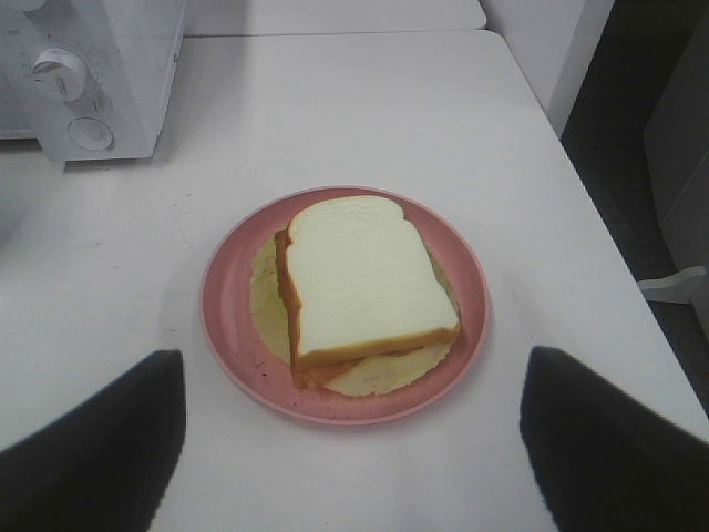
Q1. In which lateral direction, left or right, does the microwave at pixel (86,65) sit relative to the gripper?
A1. That's left.

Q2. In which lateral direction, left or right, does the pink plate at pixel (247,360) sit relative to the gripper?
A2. That's left.

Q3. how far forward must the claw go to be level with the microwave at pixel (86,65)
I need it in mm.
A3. Approximately 358 millimeters.

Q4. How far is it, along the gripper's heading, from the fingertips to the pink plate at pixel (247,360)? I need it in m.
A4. About 0.229 meters.

